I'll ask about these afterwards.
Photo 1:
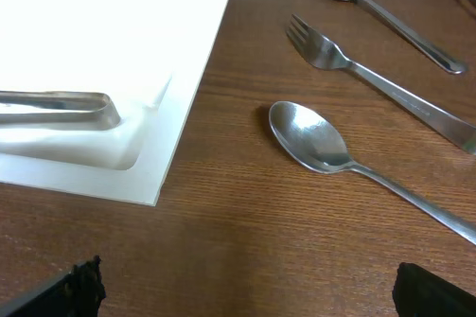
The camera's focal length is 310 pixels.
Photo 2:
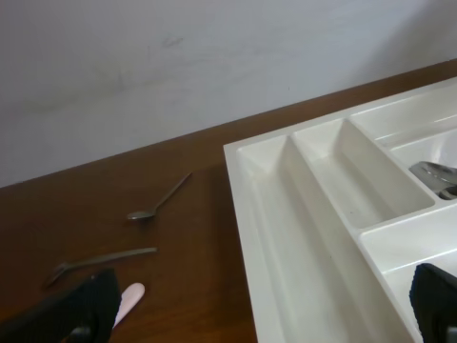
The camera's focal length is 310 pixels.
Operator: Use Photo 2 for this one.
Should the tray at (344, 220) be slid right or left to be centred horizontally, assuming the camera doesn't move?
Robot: Left.
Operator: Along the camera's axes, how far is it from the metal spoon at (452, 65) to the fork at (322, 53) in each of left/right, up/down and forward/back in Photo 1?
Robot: 4.5 in left, 0.4 in up and 0.1 in forward.
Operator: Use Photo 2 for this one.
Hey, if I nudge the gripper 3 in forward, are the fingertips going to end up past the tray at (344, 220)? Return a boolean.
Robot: False
